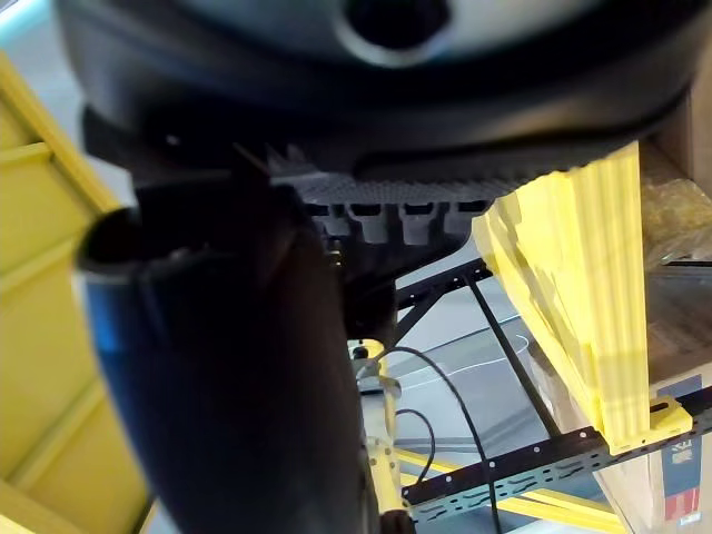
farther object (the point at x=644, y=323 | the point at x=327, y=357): the point at x=644, y=323
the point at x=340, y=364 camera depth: 8 centimeters
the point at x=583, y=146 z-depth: 7 centimeters
